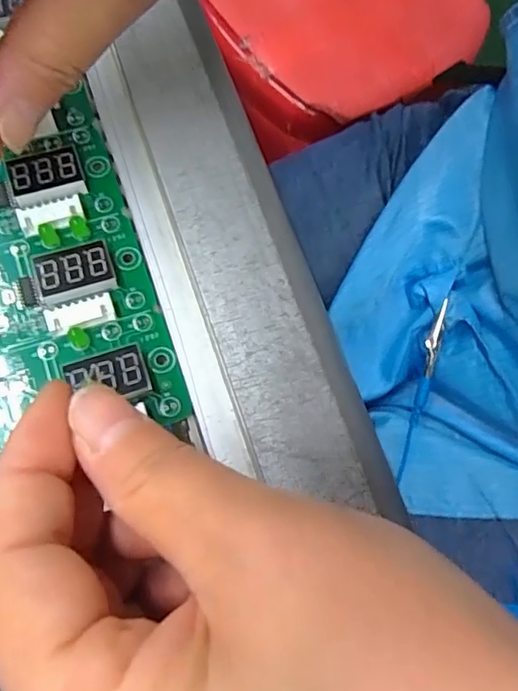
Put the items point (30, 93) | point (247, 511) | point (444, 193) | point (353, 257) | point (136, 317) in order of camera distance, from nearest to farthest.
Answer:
point (247, 511), point (30, 93), point (136, 317), point (444, 193), point (353, 257)

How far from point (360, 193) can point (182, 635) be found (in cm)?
31.6

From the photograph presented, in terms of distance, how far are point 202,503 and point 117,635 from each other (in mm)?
26

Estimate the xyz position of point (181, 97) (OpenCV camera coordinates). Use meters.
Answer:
(-0.027, -0.083, 0.194)

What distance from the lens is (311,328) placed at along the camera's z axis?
0.567 feet

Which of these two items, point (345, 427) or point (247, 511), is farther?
point (345, 427)

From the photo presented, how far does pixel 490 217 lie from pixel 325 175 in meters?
0.12

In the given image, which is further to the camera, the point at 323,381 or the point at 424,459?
the point at 424,459

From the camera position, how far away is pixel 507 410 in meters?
0.30

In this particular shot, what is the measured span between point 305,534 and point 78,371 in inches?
3.65

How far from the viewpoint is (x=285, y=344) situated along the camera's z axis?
169 millimetres

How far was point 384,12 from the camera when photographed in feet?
2.03

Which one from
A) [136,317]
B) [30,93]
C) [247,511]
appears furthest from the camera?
[136,317]

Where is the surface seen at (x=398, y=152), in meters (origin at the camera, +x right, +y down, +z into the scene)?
(0.091, -0.125, 0.376)

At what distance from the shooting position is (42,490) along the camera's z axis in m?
0.11

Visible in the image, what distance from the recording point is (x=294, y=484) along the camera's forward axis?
15.3 cm

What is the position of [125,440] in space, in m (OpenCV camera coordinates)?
(-0.029, 0.021, 0.123)

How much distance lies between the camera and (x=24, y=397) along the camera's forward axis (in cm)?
16.8

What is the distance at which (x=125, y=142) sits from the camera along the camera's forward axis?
0.624 feet

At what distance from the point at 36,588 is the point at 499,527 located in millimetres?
296

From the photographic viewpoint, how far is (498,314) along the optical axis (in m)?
0.30

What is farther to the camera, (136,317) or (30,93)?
(136,317)

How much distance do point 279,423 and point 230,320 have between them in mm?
34
